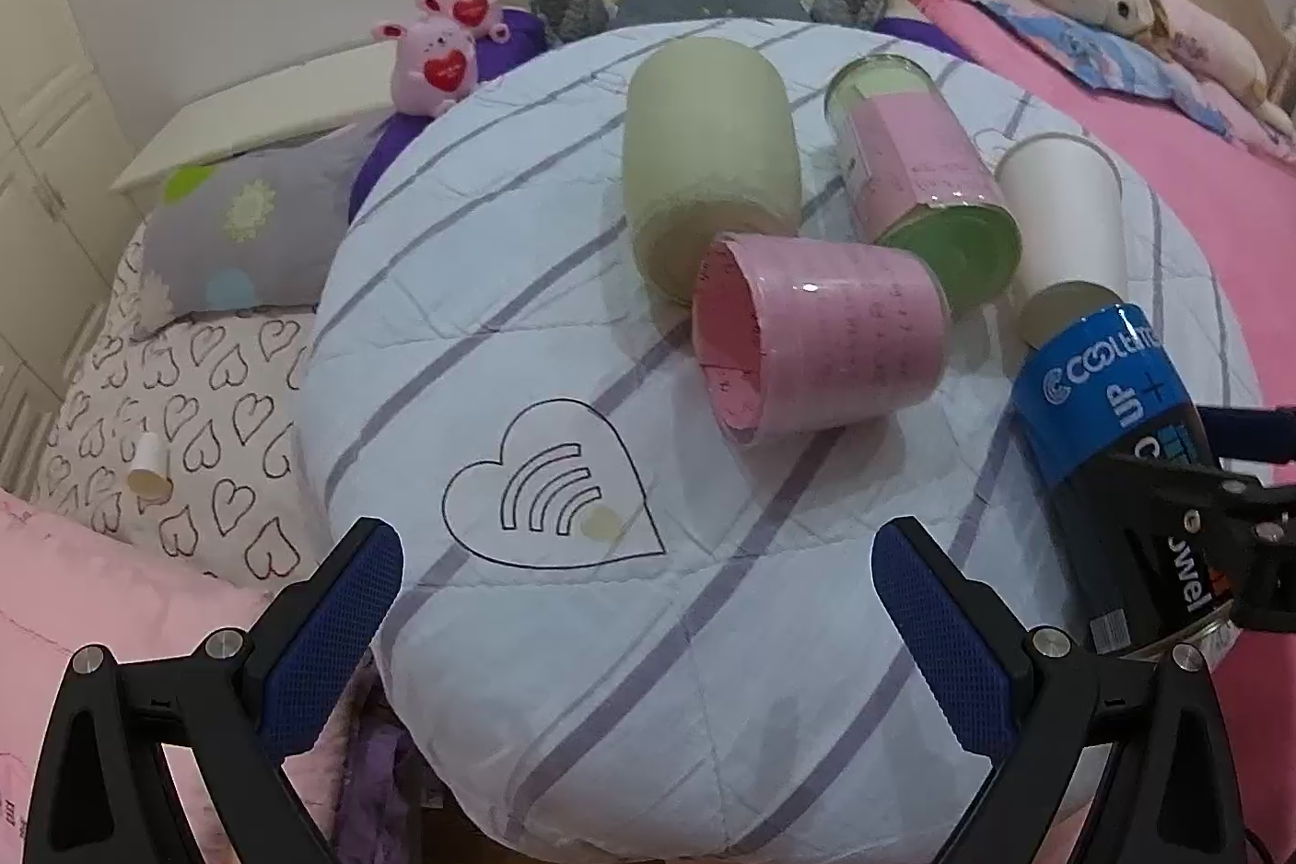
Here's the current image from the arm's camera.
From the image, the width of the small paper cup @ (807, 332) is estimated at 0.06 m.
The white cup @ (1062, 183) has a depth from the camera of 0.18 m.
